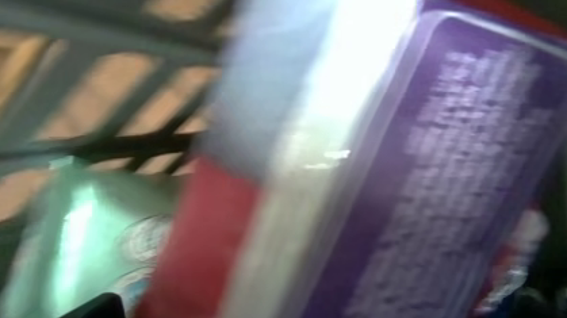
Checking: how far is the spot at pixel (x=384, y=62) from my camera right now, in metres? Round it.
0.06
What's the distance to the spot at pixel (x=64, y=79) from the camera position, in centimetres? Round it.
7
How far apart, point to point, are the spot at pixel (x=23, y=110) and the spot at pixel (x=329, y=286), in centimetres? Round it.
6
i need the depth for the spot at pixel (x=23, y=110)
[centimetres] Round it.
8
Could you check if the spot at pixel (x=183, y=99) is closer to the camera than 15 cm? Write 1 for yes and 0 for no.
1
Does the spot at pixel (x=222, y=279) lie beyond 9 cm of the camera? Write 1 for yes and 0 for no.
0
